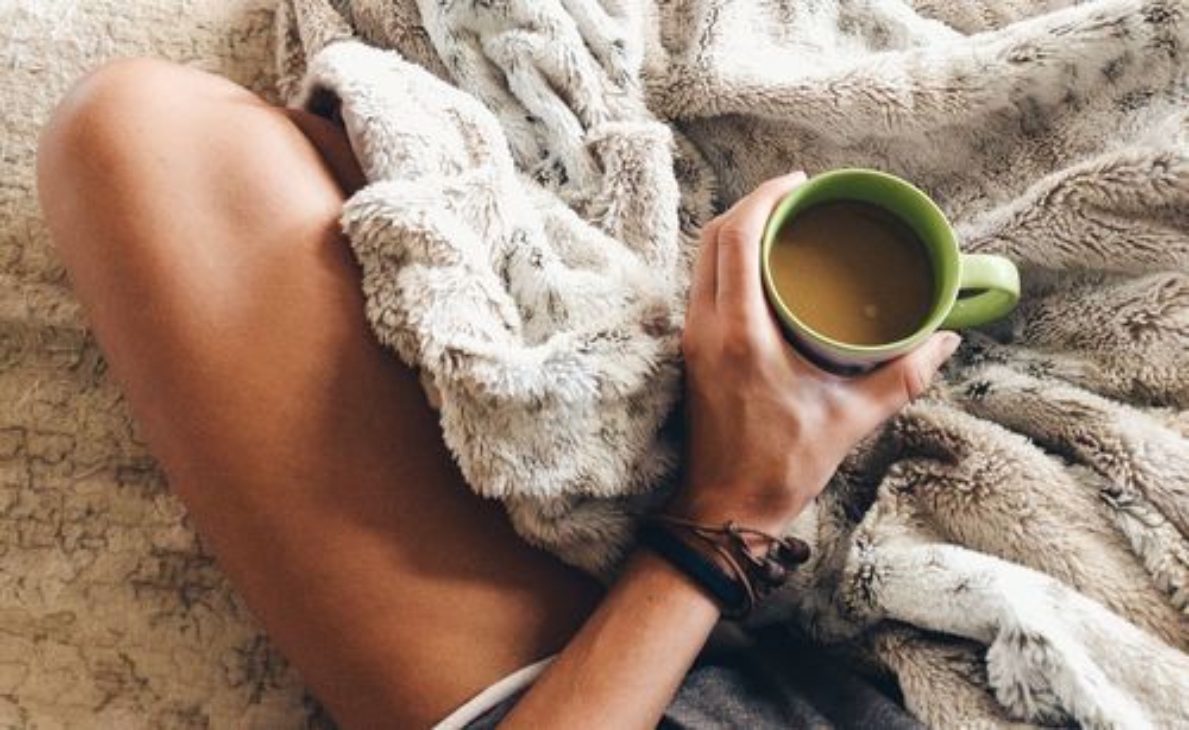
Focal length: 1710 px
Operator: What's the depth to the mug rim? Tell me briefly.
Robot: Maybe 680 mm.
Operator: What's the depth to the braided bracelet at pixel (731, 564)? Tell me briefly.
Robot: Maybe 710 mm.
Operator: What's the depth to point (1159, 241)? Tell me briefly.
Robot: Maybe 725 mm.
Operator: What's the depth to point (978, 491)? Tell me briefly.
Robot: Maybe 720 mm.
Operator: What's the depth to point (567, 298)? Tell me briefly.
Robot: Maybe 737 mm.
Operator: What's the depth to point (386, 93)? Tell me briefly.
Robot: Maybe 762 mm.
